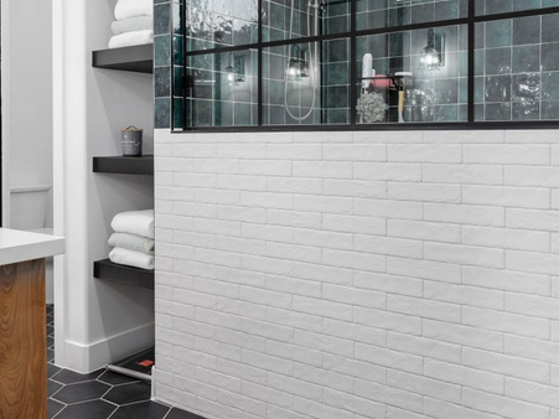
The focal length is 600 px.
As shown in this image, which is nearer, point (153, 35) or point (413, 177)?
point (413, 177)

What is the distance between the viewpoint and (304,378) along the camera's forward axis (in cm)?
213

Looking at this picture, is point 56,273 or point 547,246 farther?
point 56,273

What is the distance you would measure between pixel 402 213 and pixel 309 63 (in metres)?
0.82

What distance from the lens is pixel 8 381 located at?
1.17 m

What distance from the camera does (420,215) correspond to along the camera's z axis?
5.87 feet

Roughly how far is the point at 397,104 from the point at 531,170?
39.9 inches

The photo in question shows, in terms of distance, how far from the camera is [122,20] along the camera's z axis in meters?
2.74

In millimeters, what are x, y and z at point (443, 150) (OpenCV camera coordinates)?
(480, -175, 1718)

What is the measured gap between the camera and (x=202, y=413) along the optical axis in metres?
2.45

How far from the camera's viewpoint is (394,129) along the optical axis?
184 cm

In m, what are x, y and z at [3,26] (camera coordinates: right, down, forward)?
(-1.55, -1.04, 3.43)

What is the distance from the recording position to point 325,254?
2035 mm

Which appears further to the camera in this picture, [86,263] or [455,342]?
[86,263]

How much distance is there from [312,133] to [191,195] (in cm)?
63

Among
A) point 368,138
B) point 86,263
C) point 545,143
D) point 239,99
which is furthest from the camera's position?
point 86,263

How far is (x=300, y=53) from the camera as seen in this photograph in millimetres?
2307

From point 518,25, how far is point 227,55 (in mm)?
1106

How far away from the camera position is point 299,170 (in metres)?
2.07

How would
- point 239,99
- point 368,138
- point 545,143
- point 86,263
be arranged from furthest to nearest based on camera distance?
point 86,263 > point 239,99 > point 368,138 > point 545,143

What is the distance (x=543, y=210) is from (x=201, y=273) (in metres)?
1.33

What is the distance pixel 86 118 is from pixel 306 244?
52.0 inches

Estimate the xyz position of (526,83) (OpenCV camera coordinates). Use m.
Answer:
(0.85, -0.43, 1.98)
